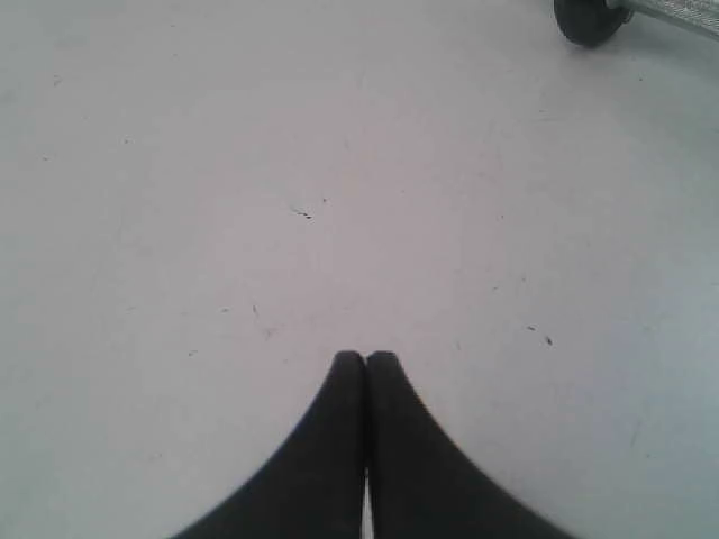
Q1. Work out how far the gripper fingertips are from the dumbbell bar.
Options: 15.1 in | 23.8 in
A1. 15.1 in

